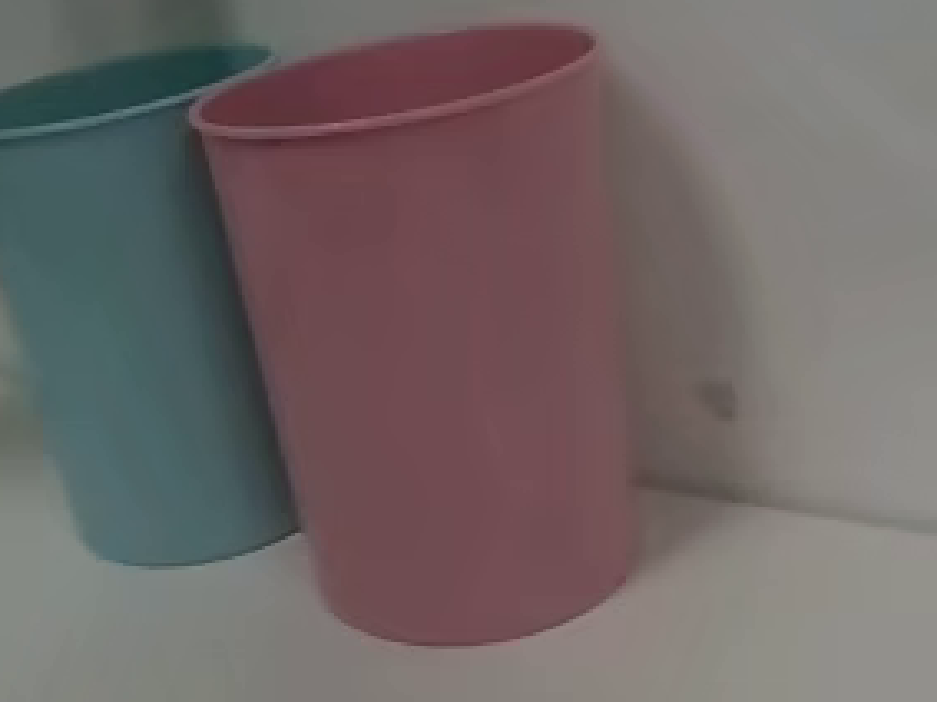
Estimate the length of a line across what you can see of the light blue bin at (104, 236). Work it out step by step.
True size ≈ 25.7 cm
Endpoints: (106, 65), (131, 561)
Apparent size = sqrt((131 - 106)^2 + (561 - 65)^2) = 497 px
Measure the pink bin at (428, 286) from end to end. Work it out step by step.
True size ≈ 26.4 cm
Endpoints: (389, 40), (472, 641)
Apparent size = sqrt((472 - 389)^2 + (641 - 40)^2) = 607 px
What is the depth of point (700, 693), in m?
0.482
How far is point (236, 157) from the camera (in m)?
0.473
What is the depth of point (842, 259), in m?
0.527
